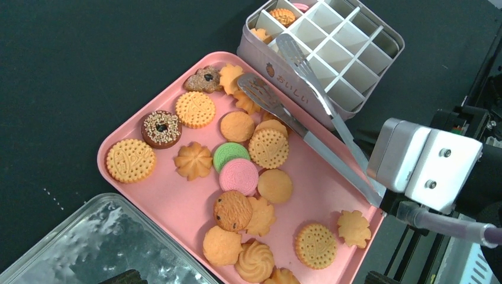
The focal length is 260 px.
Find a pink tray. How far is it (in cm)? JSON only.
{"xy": [174, 200], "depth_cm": 27.7}
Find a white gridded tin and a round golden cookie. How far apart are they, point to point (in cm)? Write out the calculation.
White gridded tin: pixel (351, 45), depth ≈ 36.8 cm
Round golden cookie: pixel (131, 160), depth ≈ 27.0 cm
Gap in the image plane ≈ 31.1 cm
Depth gap = 36.8 - 27.0 = 9.8 cm
Straight-line distance = sqrt(gap in the image plane^2 + depth gap^2) = sqrt(31.1^2 + 9.8^2) = 32.6 cm
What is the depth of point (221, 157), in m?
0.298
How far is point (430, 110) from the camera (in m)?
0.418
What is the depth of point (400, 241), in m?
0.327
